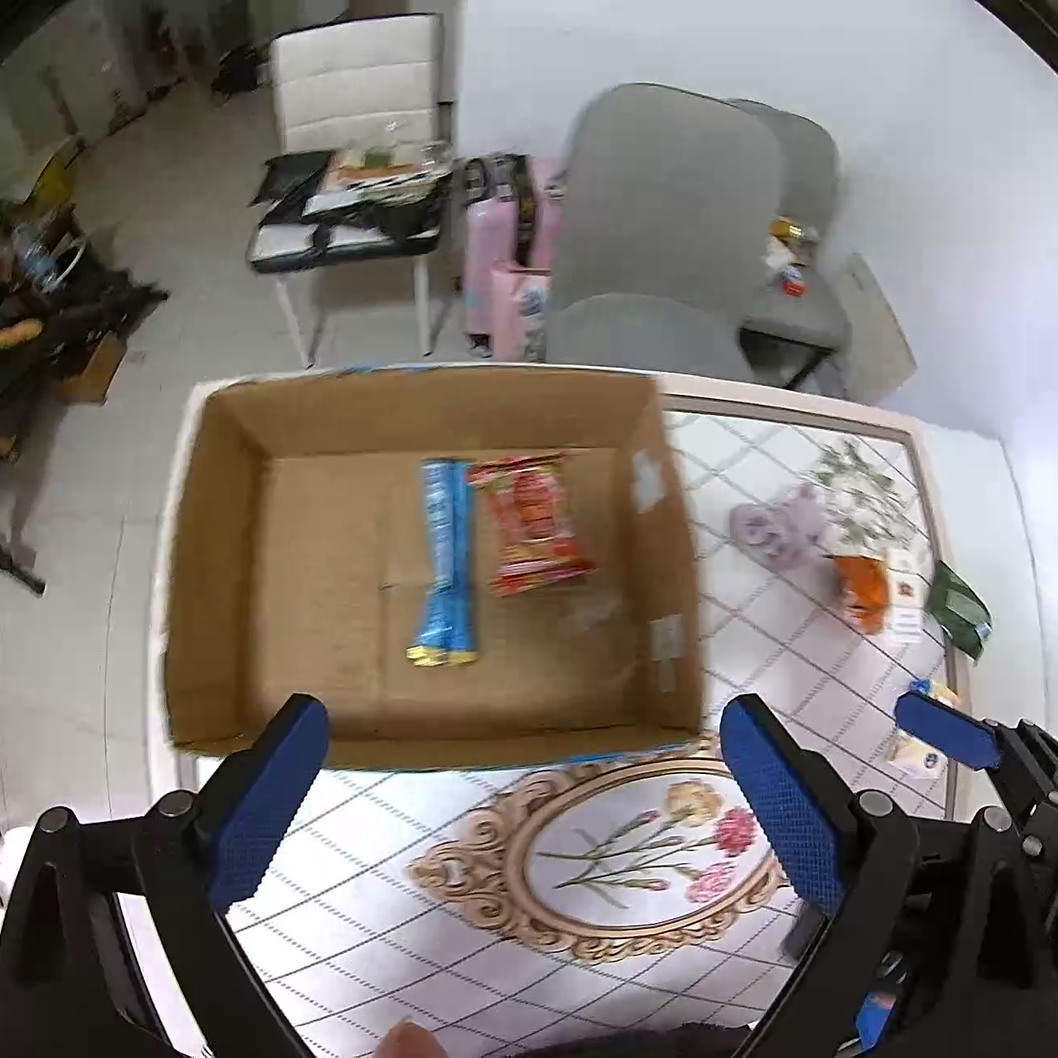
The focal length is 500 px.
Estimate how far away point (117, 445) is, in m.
1.099
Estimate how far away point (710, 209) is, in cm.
64.7
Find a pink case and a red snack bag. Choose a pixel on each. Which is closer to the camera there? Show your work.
Pink case: at (488, 222), depth ≈ 83.9 cm
Red snack bag: at (525, 490), depth ≈ 37.6 cm
Comparison: 37.6 < 83.9
Closer: red snack bag
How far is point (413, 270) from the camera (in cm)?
134.3
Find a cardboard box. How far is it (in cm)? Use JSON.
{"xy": [299, 574], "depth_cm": 36.9}
